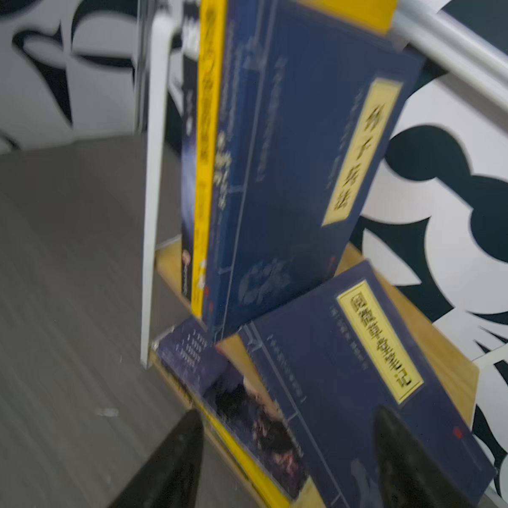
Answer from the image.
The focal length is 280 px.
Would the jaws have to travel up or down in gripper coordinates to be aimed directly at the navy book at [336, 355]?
down
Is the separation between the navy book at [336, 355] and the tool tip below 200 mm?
yes
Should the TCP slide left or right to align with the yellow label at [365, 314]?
right
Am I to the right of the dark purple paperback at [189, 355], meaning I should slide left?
yes
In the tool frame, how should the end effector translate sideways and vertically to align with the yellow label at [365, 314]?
right by 6.1 cm, then down by 6.8 cm
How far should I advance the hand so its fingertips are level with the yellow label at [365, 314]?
14.2 cm
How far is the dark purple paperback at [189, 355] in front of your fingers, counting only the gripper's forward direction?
17.3 cm
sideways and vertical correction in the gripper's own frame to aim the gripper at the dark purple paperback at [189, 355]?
left by 11.8 cm, then down by 14.4 cm
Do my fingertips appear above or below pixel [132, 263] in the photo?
below
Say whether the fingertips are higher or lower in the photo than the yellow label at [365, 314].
lower
